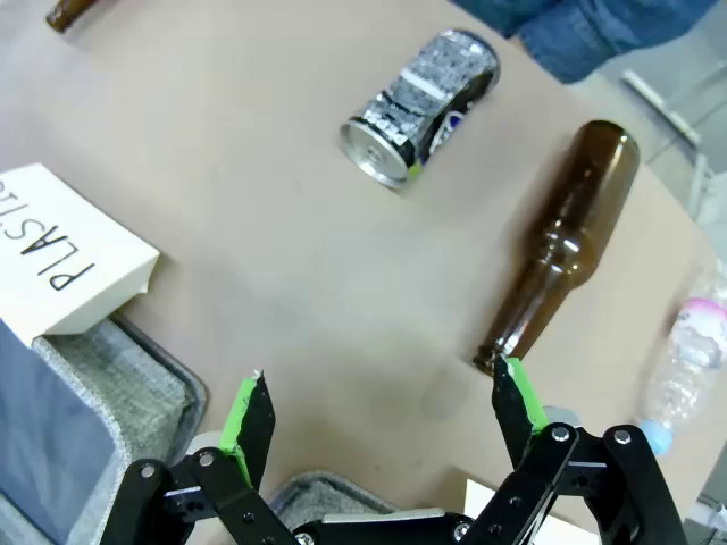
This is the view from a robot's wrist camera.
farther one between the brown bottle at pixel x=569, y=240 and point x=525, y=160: point x=525, y=160
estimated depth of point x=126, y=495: 80 mm
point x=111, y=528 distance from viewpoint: 70 mm
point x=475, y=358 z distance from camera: 235 mm
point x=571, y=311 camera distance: 270 mm
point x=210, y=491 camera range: 84 mm
